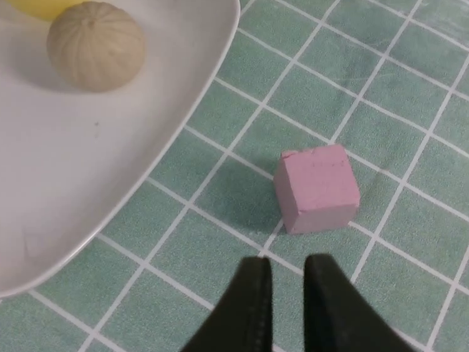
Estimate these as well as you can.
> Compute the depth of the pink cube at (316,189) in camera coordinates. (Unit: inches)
Looks like 10.2 inches.
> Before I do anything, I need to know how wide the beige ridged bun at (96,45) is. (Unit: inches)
Approximately 1.9 inches.
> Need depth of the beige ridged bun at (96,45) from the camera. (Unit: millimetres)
284 millimetres from the camera.
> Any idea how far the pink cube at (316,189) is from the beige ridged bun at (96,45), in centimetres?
Roughly 13.1 centimetres in a straight line.
